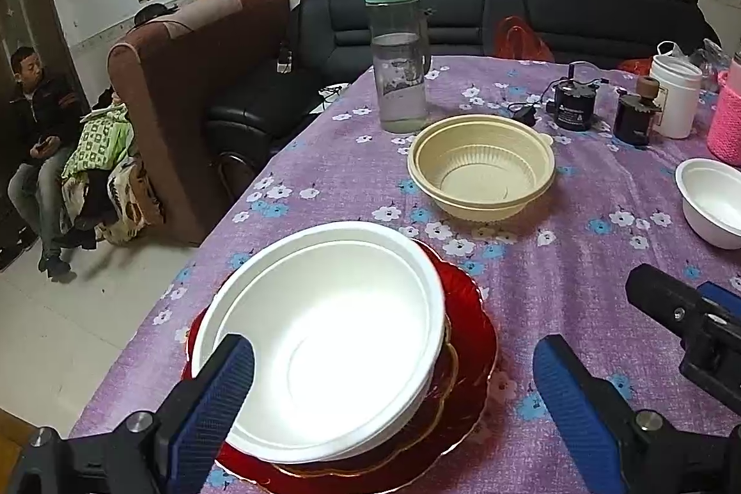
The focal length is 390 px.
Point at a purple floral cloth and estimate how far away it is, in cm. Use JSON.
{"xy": [587, 260], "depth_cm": 32.4}
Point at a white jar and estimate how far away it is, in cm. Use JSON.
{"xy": [675, 96], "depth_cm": 43.0}
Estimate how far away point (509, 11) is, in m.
1.311
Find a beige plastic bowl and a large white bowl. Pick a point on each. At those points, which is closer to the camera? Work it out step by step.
Beige plastic bowl: at (482, 167), depth ≈ 43.5 cm
Large white bowl: at (325, 343), depth ≈ 25.6 cm
Depths: 25.6 < 43.5
Answer: large white bowl
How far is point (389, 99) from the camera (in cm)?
50.0
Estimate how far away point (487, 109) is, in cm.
56.1
